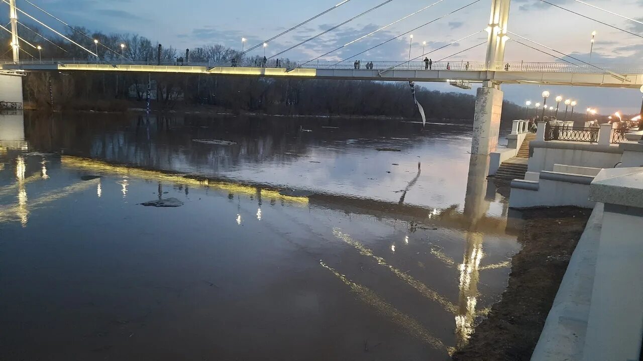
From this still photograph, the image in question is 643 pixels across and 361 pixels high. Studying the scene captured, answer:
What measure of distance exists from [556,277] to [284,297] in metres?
4.85

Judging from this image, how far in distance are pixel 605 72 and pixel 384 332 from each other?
1375 inches

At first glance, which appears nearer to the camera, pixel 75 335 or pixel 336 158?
pixel 75 335

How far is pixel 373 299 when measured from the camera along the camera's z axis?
703cm

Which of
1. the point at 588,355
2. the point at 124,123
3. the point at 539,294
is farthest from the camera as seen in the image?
the point at 124,123

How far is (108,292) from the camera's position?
265 inches

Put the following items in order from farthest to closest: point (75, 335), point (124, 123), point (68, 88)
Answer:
point (68, 88)
point (124, 123)
point (75, 335)

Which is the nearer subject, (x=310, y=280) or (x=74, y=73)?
(x=310, y=280)

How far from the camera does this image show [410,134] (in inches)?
2397

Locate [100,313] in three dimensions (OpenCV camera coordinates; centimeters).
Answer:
(-314, 189, 607)

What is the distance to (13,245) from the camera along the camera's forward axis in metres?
8.63

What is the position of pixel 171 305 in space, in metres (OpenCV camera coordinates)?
(-2.27, 1.89, 6.45)

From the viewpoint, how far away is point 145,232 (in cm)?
995

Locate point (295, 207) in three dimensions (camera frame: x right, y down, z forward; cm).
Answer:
(-83, 84, 1338)

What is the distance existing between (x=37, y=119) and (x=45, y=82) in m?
23.7

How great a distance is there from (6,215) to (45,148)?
15.0m

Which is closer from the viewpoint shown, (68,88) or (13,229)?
(13,229)

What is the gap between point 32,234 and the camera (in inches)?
369

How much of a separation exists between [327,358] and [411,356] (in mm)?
1075

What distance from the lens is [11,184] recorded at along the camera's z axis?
1413 centimetres

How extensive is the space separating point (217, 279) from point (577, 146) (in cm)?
1724

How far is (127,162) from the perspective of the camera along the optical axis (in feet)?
67.3

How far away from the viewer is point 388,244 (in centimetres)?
1015
